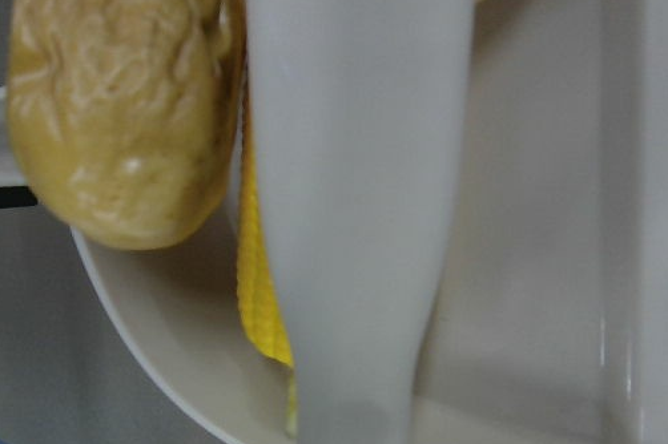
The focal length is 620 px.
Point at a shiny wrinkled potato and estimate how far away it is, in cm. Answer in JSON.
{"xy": [125, 57], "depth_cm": 12.8}
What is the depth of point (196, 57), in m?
0.130
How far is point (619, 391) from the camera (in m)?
0.177
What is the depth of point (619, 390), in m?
0.177
